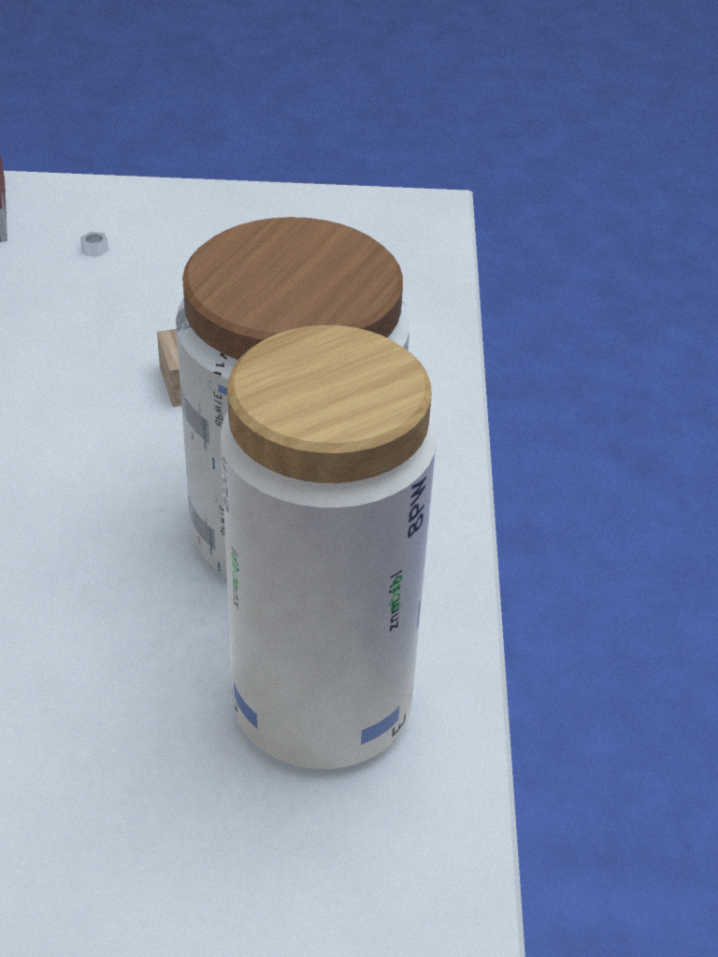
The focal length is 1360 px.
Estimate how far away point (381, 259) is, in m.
0.485
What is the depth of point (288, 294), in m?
0.466
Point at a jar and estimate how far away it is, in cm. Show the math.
Position in the image: (325, 540)
Edge pixels: (225, 547), (425, 547)
Span in pixels = 425 − 225 = 200 px
Actual span ≈ 6.2 cm
Distance from the camera = focal length × actual span / span in pixels = 1360 × 6.2 / 200 = 42.2 cm
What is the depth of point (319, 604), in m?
0.409
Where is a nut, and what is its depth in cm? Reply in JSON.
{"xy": [94, 244], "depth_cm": 70.2}
